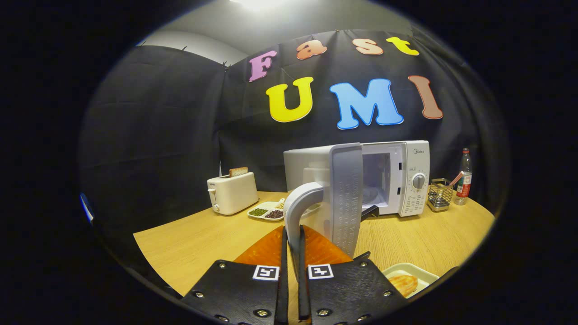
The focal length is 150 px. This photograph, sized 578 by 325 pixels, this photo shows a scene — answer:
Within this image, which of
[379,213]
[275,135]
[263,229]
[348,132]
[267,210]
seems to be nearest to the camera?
[379,213]

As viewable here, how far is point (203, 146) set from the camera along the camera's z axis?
34.32 inches

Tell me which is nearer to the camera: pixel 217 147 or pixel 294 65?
pixel 294 65

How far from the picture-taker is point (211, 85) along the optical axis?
2.850ft

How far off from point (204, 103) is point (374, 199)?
120.5 centimetres

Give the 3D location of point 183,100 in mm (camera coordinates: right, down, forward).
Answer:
(-748, -528, 684)

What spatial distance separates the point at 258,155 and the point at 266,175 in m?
0.151

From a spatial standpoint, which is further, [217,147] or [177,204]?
[217,147]

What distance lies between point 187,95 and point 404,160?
122.8 cm

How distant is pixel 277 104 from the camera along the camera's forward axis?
80.6 cm

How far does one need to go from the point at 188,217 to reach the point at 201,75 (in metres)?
1.161

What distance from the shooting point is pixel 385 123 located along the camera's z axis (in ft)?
1.851

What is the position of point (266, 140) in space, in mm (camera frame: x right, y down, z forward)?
(-163, -193, 857)

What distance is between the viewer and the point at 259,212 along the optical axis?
0.512 meters

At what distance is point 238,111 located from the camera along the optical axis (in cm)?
91.5

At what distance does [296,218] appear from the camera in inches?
4.60

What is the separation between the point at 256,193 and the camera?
674mm

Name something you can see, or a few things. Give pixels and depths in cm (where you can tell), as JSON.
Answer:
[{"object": "bottle", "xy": [464, 177]}, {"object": "wire basket", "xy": [440, 194]}, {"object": "food", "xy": [403, 284]}, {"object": "shallow pale tray", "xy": [422, 271]}, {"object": "wooden table", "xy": [189, 243], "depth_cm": 29.5}, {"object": "cream toaster", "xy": [232, 193], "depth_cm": 53.8}]
